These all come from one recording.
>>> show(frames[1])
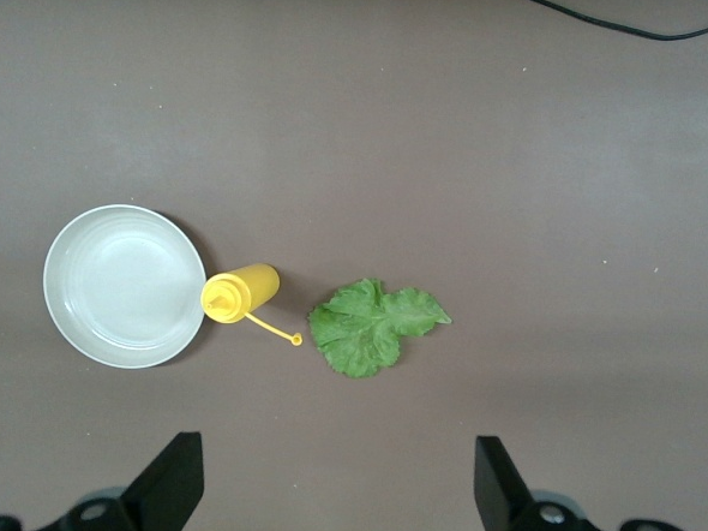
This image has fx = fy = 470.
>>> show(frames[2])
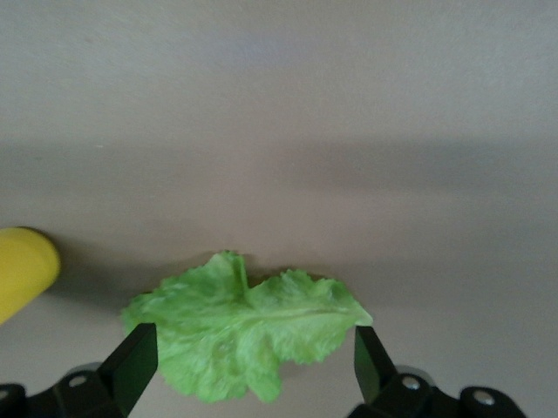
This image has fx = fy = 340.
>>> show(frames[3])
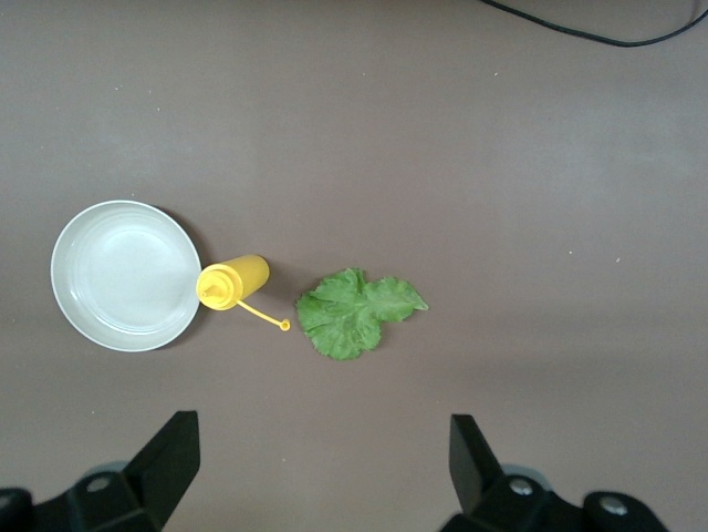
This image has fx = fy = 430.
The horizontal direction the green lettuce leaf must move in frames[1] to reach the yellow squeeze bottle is left.
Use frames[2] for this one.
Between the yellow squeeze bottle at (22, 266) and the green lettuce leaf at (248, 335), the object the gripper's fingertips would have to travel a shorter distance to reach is the green lettuce leaf.
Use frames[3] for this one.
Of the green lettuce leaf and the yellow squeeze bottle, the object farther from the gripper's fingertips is the green lettuce leaf.
